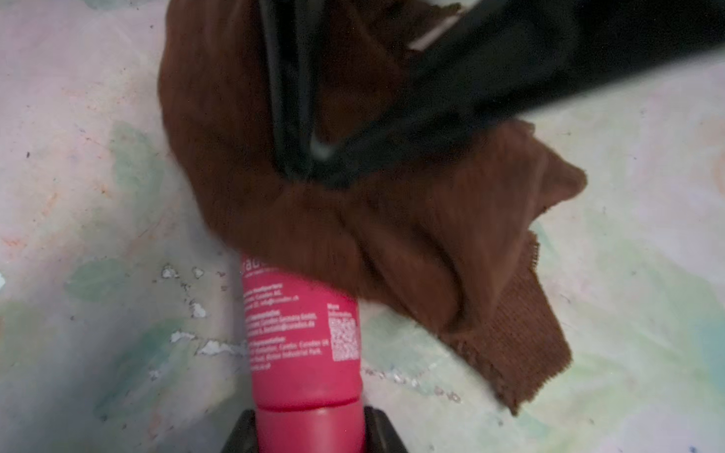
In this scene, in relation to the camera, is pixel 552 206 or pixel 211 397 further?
pixel 552 206

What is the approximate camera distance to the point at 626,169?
13.0cm

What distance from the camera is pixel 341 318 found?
0.272 feet

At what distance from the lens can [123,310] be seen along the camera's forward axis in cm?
9.7

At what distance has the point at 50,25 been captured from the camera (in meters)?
0.114

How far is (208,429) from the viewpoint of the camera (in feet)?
0.304

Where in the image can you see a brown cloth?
[412, 242]

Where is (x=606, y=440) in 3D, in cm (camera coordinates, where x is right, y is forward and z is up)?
(7.0, 10.9, -5.8)

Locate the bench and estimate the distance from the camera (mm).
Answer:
(1, 138), 103 mm

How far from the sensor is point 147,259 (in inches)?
3.96

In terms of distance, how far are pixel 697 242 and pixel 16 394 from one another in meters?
0.221

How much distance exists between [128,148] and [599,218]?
0.540 feet

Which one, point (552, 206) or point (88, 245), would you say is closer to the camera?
point (88, 245)

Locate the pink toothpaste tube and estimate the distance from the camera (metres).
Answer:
(298, 343), 0.077 metres

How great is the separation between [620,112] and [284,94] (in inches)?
5.03

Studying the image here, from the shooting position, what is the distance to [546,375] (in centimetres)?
10.9

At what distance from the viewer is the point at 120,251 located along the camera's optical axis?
100mm

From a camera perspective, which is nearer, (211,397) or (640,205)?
(211,397)

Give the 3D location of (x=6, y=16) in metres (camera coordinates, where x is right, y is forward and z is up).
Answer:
(-0.144, 0.113, 0.080)
